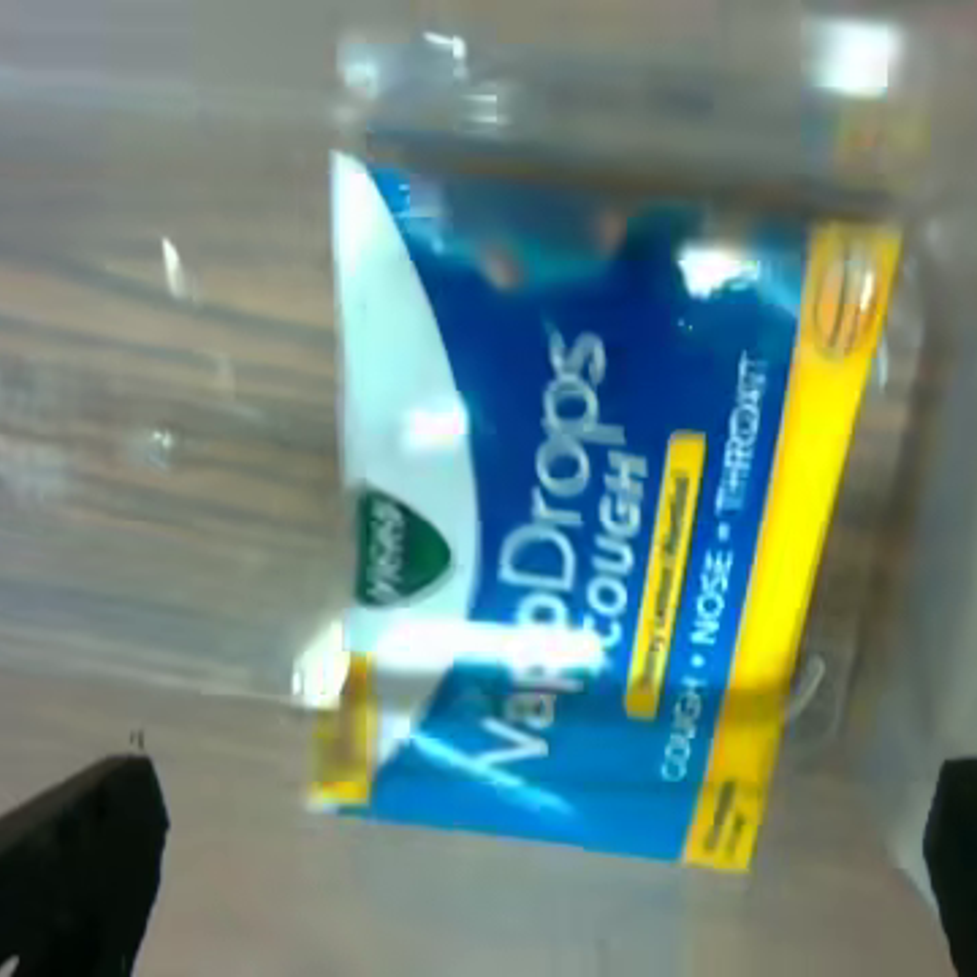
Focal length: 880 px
What horizontal-and-vertical displacement aligns the gripper with the yellow label @ x=682, y=476? Answer in a sentence. Getting the TCP in line with the yellow label @ x=682, y=476 takes 2.2 centimeters right and 1.9 centimeters up.
